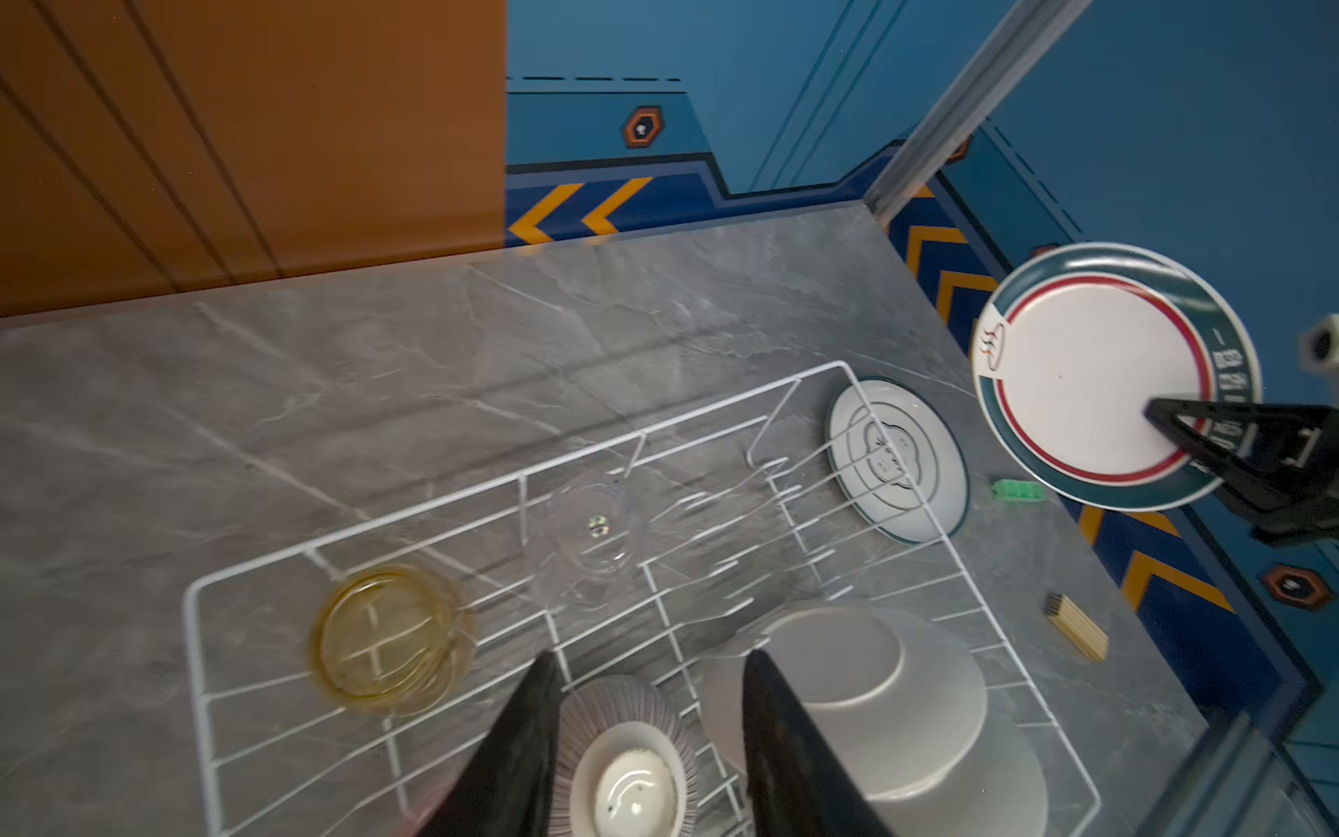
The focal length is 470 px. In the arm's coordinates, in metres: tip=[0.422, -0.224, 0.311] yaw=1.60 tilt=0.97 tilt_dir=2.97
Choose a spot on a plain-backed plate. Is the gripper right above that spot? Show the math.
Plain-backed plate: pixel (1104, 329)
Spot straight below the gripper: (534, 676)
Offset right in the picture ≈ 0.370 m
Offset up in the picture ≈ 0.208 m
Picture right, in the arm's axes = (cos(yaw), sin(yaw)) = (cos(1.60), sin(1.60)) = (-0.029, 1.000)
Picture up, in the arm's axes = (-sin(yaw), cos(yaw)) = (-1.000, -0.029)
Move = offset right * picture right + offset up * picture up = 0.370 * (-0.029, 1.000) + 0.208 * (-1.000, -0.029) = (-0.219, 0.364) m
Target = tip + move = (0.422, -0.224) + (-0.219, 0.364) = (0.203, 0.140) m
Length of the move = sqrt((-0.219)^2 + 0.364^2) = 0.425 m
Lined up (within 0.02 m)? 0.425 >= 0.02, so no
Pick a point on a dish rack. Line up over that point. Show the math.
Dish rack: pixel (760, 536)
Spot straight below the gripper: (534, 676)
Offset right in the picture ≈ 0.196 m
Offset up in the picture ≈ 0.108 m
Picture right, in the arm's axes = (cos(yaw), sin(yaw)) = (cos(1.60), sin(1.60)) = (-0.029, 1.000)
Picture up, in the arm's axes = (-sin(yaw), cos(yaw)) = (-1.000, -0.029)
Move = offset right * picture right + offset up * picture up = 0.196 * (-0.029, 1.000) + 0.108 * (-1.000, -0.029) = (-0.114, 0.193) m
Target = tip + move = (0.422, -0.224) + (-0.114, 0.193) = (0.308, -0.031) m
Length of the move = sqrt((-0.114)^2 + 0.193^2) = 0.224 m
Lined up to begin with (within 0.02 m)? 0.224 >= 0.02, so no
